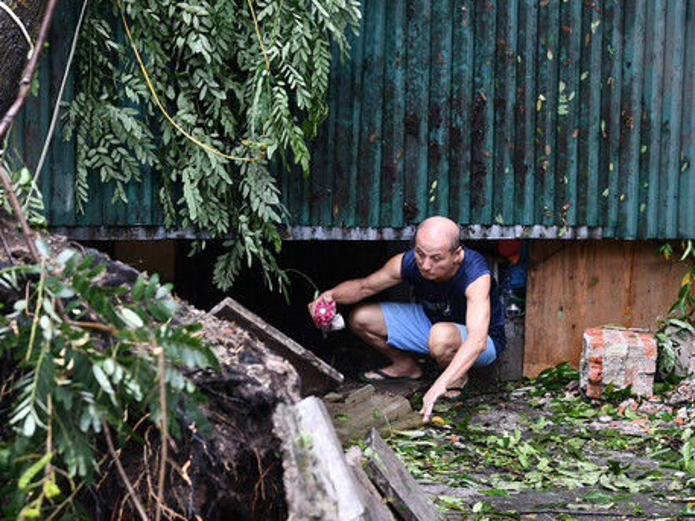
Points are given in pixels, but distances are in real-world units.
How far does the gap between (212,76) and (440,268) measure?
5.91 feet

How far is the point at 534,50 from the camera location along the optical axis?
19.9 ft

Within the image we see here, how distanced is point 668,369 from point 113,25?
13.7ft

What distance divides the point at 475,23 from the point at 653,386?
264 cm

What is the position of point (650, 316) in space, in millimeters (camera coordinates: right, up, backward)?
(2134, -397, -6558)

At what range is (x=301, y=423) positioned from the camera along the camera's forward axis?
239cm

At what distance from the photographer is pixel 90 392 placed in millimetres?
2101

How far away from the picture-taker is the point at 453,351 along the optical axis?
6.11 meters

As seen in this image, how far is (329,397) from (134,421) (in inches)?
123

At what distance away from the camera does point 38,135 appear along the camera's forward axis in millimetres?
5452

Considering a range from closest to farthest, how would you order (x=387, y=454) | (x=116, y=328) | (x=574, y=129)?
(x=116, y=328) → (x=387, y=454) → (x=574, y=129)

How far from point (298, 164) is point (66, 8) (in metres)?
1.62

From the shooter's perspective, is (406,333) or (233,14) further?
(406,333)

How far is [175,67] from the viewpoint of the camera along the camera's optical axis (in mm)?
5432

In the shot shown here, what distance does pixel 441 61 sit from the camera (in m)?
5.96

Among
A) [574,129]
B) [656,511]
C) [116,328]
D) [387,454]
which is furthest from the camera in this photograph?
[574,129]

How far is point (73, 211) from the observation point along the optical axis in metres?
5.53

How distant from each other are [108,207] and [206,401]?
12.1 feet

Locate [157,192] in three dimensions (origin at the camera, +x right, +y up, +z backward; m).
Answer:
(-1.14, 0.41, -5.64)

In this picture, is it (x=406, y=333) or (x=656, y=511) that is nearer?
(x=656, y=511)

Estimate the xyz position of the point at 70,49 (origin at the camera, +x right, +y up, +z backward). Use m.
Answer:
(-1.57, 1.20, -5.36)

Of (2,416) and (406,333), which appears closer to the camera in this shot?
(2,416)

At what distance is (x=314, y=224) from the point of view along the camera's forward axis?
5942 millimetres
